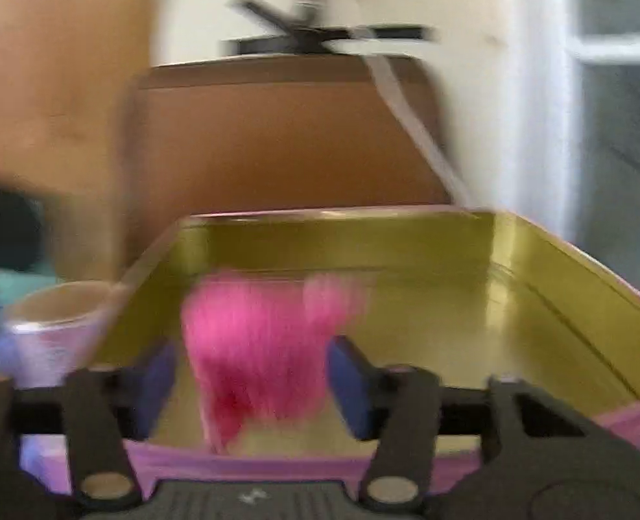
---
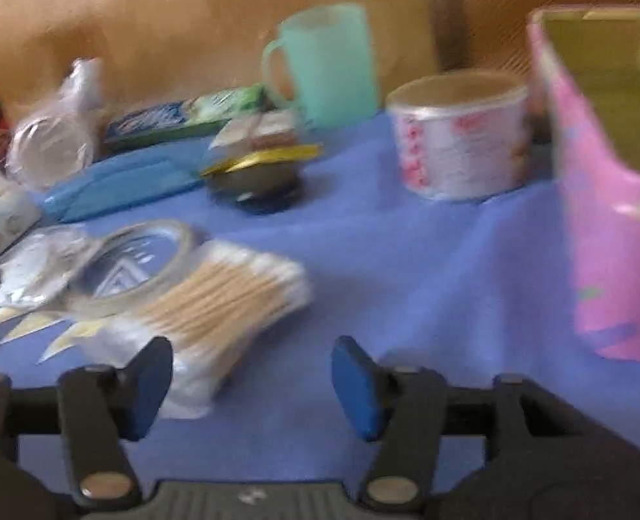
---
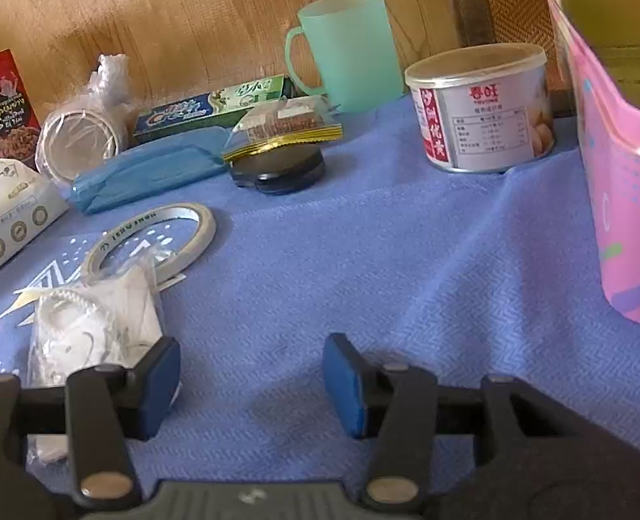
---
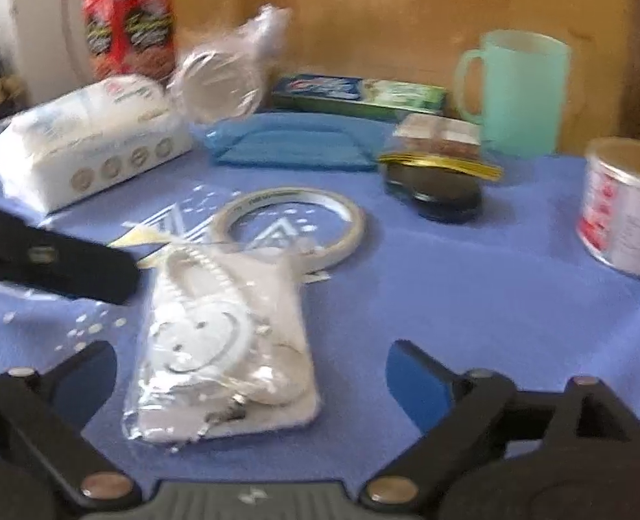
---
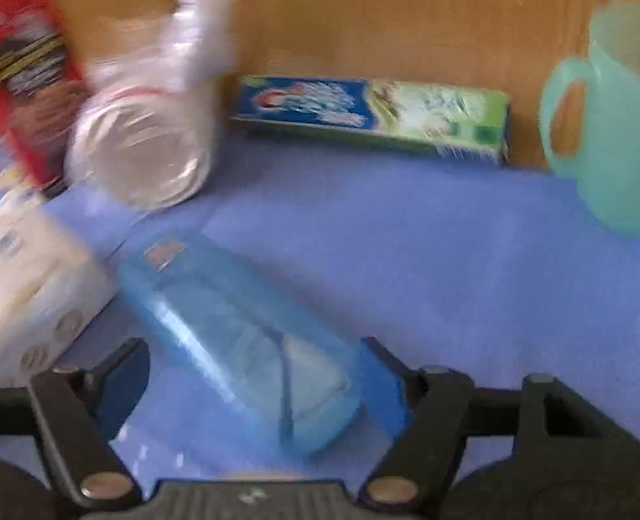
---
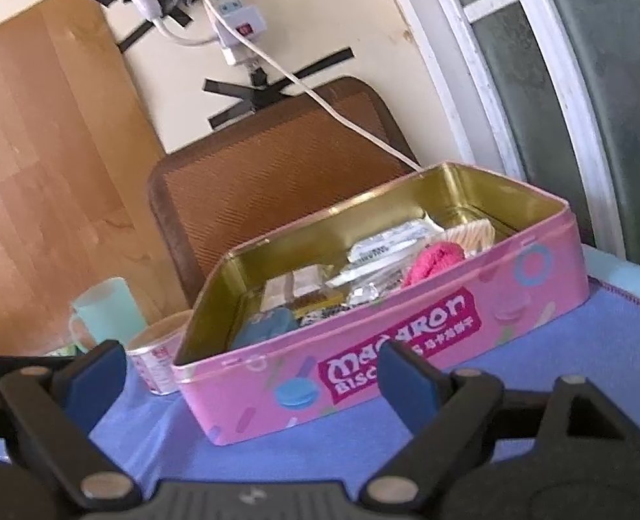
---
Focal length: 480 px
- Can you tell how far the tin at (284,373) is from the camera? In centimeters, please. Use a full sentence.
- Relative to the camera, the tin at (284,373) sits at a depth of 31.1 centimeters.
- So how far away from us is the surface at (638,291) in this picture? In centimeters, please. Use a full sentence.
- From the lens, the surface at (638,291) is about 28.8 centimeters away.
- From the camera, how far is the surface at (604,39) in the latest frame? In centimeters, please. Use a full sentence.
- The z-distance from the camera to the surface at (604,39) in the latest frame is 35.2 centimeters.
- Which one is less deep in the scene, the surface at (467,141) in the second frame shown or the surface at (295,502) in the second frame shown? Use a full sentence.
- Out of the surface at (467,141) in the second frame shown and the surface at (295,502) in the second frame shown, closest to the camera is the surface at (295,502) in the second frame shown.
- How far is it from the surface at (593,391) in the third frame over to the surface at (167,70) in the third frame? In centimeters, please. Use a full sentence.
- Going straight from the surface at (593,391) in the third frame to the surface at (167,70) in the third frame covers 60.3 centimeters.
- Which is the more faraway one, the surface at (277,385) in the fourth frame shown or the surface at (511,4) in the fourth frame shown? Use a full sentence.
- Comparing the surface at (277,385) in the fourth frame shown with the surface at (511,4) in the fourth frame shown, the object at greater depth is the surface at (511,4) in the fourth frame shown.
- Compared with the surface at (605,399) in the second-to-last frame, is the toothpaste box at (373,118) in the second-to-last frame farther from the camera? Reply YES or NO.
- YES
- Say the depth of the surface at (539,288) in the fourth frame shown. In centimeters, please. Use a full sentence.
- The distance between the lens and the surface at (539,288) in the fourth frame shown is 23.0 centimeters.
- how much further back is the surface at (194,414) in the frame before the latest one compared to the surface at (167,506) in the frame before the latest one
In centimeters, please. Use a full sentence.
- The distance from the camera to the surface at (194,414) in the frame before the latest one minus the distance to the surface at (167,506) in the frame before the latest one comes out to 14.5 centimeters.
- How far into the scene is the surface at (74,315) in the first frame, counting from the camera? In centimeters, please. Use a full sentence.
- The camera depth at the surface at (74,315) in the first frame is 28.3 centimeters.
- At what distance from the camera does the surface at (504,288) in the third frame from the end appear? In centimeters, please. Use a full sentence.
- Measured from the camera, the surface at (504,288) in the third frame from the end is 23.4 centimeters away.
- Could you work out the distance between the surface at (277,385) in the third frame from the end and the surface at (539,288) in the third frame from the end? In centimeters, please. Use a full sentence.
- The real-world distance between the surface at (277,385) in the third frame from the end and the surface at (539,288) in the third frame from the end is approximately 14.4 centimeters.
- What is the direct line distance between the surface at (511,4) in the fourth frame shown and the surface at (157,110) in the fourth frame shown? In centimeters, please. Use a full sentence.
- The surface at (157,110) in the fourth frame shown lies at a distance from the surface at (511,4) in the fourth frame shown of about 38.1 centimeters.
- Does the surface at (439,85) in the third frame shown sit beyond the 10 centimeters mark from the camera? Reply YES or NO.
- YES
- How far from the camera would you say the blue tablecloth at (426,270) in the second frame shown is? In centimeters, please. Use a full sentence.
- As far as I can tell, the blue tablecloth at (426,270) in the second frame shown is 22.6 centimeters from the camera.
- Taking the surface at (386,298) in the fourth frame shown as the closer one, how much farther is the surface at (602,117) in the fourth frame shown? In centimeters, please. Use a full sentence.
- The difference in camera distance, the surface at (602,117) in the fourth frame shown minus the surface at (386,298) in the fourth frame shown, is 19.3 centimeters.
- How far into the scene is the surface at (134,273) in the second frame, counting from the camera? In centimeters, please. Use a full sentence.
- Looking through the camera, the surface at (134,273) in the second frame is about 28.4 centimeters away.
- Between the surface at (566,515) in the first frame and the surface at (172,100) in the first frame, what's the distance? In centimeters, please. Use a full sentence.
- The 3D distance between the surface at (566,515) in the first frame and the surface at (172,100) in the first frame comes to 51.3 centimeters.
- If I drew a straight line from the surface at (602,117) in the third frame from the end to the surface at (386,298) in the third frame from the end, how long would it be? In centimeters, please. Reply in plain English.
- Straight-line distance, the surface at (602,117) in the third frame from the end to the surface at (386,298) in the third frame from the end: 36.9 centimeters.
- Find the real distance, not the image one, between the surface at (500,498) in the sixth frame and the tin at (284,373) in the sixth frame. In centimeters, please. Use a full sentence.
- The 3D distance between the surface at (500,498) in the sixth frame and the tin at (284,373) in the sixth frame comes to 26.3 centimeters.
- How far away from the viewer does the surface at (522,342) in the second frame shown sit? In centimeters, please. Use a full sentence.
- The image puts the surface at (522,342) in the second frame shown at a depth of 17.6 centimeters.
